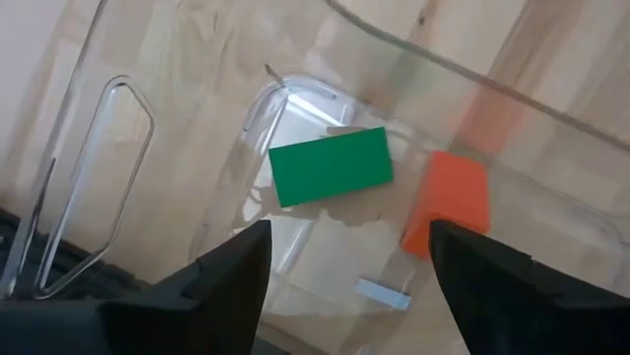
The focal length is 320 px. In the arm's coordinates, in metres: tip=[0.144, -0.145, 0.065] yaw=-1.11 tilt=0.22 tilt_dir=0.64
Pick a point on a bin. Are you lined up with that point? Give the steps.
Bin: at (294, 94)
Spot straight below the gripper: (340, 194)
Error right in the image ≈ -0.027 m
Error up in the image ≈ 0.059 m
Image right, in the arm's axes = (cos(yaw), sin(yaw)) = (cos(-1.11), sin(-1.11)) = (0.445, -0.896)
Image up, in the arm's axes = (-sin(yaw), cos(yaw)) = (0.896, 0.445)
Move = error right × image right + error up × image up = -0.027 × (0.445, -0.896) + 0.059 × (0.896, 0.445) = (0.041, 0.050) m
New position = tip + move = (0.144, -0.145) + (0.041, 0.050) = (0.185, -0.095) m
Distance to move = √(0.041² + 0.050²) = 0.065 m
Lined up (within 0.02 m)? 0.065 ≥ 0.02, so no
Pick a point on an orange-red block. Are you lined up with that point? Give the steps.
Orange-red block: at (448, 201)
Spot straight below the gripper: (340, 194)
Error right in the image ≈ 0.051 m
Error up in the image ≈ 0.004 m
Image right, in the arm's axes = (cos(yaw), sin(yaw)) = (cos(-1.11), sin(-1.11)) = (0.445, -0.896)
Image up, in the arm's axes = (-sin(yaw), cos(yaw)) = (0.896, 0.445)
Move = error right × image right + error up × image up = 0.051 × (0.445, -0.896) + 0.004 × (0.896, 0.445) = (0.026, -0.044) m
New position = tip + move = (0.144, -0.145) + (0.026, -0.044) = (0.170, -0.189) m
Distance to move = √(0.026² + (-0.044)²) = 0.051 m
Lined up (within 0.02 m)? 0.051 ≥ 0.02, so no
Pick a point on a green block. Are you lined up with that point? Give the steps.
Green block: at (330, 165)
Spot straight below the gripper: (340, 194)
Error right in the image ≈ -0.006 m
Error up in the image ≈ 0.020 m
Image right, in the arm's axes = (cos(yaw), sin(yaw)) = (cos(-1.11), sin(-1.11)) = (0.445, -0.896)
Image up, in the arm's axes = (-sin(yaw), cos(yaw)) = (0.896, 0.445)
Move = error right × image right + error up × image up = -0.006 × (0.445, -0.896) + 0.020 × (0.896, 0.445) = (0.015, 0.014) m
New position = tip + move = (0.144, -0.145) + (0.015, 0.014) = (0.159, -0.131) m
Distance to move = √(0.015² + 0.014²) = 0.021 m
Lined up (within 0.02 m)? 0.021 ≥ 0.02, so no
